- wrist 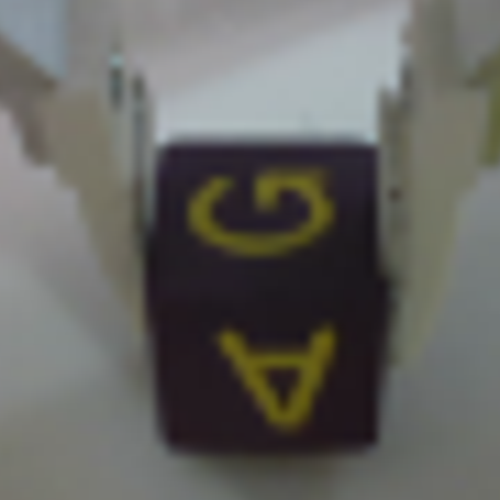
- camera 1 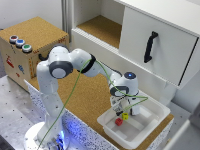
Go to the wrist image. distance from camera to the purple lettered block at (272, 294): 0.17 metres
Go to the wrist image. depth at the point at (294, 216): 0.17 metres
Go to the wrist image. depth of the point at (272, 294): 0.17 metres
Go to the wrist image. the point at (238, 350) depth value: 0.17 metres
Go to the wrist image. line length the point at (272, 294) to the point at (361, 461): 0.04 metres
